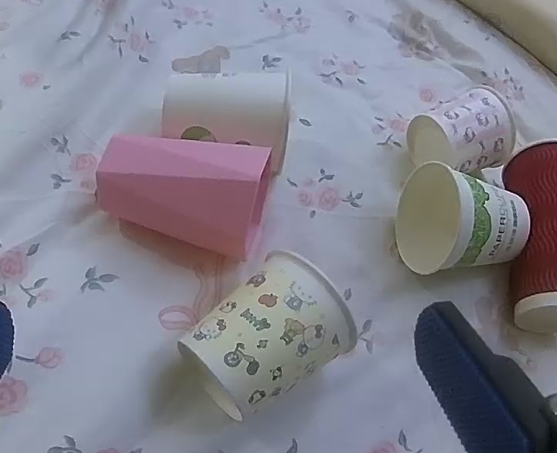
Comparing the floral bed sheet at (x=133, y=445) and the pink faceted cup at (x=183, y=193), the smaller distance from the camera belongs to the floral bed sheet.
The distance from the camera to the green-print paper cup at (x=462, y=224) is 278mm.
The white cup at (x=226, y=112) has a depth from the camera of 290mm.
